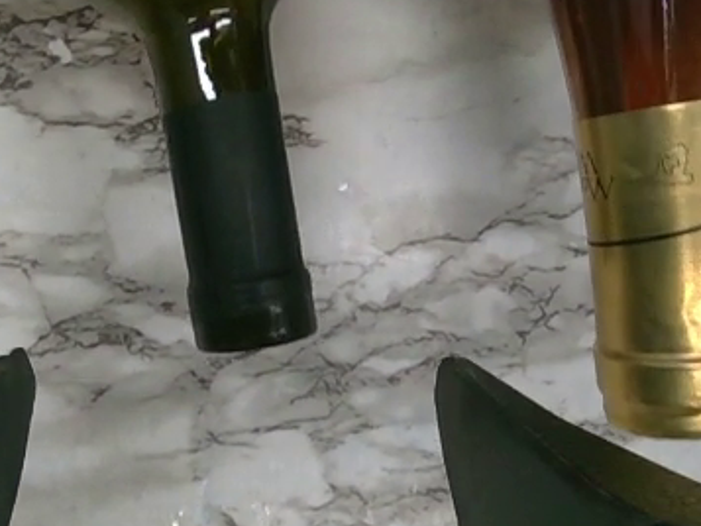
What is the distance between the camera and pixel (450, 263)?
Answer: By my estimate, pixel (450, 263) is 0.290 m from the camera.
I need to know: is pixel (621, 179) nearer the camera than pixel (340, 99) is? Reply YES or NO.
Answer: YES
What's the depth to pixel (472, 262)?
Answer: The estimated depth of pixel (472, 262) from the camera is 0.293 m.
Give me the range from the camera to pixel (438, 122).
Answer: The distance from the camera to pixel (438, 122) is 0.289 m.
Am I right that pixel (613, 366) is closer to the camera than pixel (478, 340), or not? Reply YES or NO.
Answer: YES
